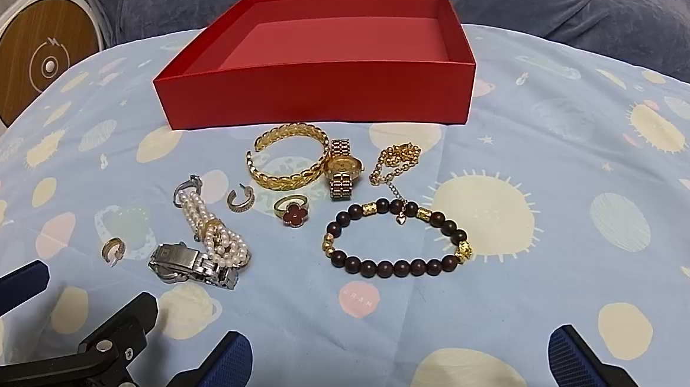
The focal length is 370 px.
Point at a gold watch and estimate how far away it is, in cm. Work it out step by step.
Location: (342, 169)
Opposite edges: (325, 169), (363, 169)
Apparent size = 363 - 325 = 38 px
Real size: about 2.2 cm
Depth = focal length * real size / apparent size = 370 * 2.2 / 38 = 21.4 cm
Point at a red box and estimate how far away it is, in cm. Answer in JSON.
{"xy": [296, 31], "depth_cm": 37.6}
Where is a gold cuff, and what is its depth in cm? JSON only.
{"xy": [293, 129], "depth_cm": 24.7}
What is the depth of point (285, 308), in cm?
16.5
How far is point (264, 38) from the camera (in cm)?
36.6
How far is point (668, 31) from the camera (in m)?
0.64
